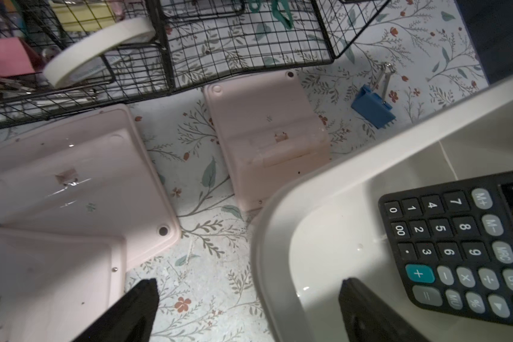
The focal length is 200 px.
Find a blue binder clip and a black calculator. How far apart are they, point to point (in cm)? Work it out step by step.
Blue binder clip: pixel (369, 104), depth ≈ 26.0 cm
Black calculator: pixel (459, 227), depth ≈ 17.9 cm
Offset across the image ≈ 13.2 cm
Depth offset = 26.0 - 17.9 = 8.1 cm
Straight-line distance = √(offset across the image² + depth offset²) = √(13.2² + 8.1²) = 15.5 cm
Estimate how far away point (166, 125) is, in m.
0.217
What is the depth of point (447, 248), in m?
0.186
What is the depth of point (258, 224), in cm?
8.1
